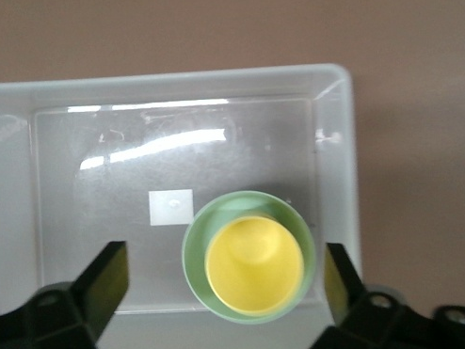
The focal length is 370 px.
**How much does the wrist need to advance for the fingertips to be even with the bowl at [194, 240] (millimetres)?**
156 mm

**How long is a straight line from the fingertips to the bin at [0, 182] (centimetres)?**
28.2 cm

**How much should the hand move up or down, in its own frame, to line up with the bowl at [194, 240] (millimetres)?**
Down: 50 mm

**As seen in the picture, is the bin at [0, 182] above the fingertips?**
Yes

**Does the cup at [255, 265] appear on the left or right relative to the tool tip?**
Right

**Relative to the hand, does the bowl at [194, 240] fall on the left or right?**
Left

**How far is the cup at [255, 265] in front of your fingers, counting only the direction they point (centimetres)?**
15.2 cm

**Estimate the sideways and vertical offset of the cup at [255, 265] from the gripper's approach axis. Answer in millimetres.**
Right: 16 mm; down: 71 mm

